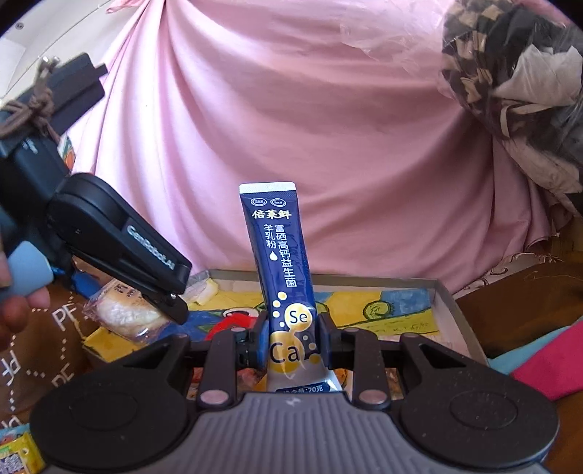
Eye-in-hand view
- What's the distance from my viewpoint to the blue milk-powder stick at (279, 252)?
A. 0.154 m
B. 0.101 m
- A
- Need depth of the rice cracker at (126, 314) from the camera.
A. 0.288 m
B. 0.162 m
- B
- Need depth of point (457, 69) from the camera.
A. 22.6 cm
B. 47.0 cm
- A
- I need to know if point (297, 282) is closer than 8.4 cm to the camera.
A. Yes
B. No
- B
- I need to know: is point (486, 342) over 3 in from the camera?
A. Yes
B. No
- A
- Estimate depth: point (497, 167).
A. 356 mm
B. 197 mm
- A
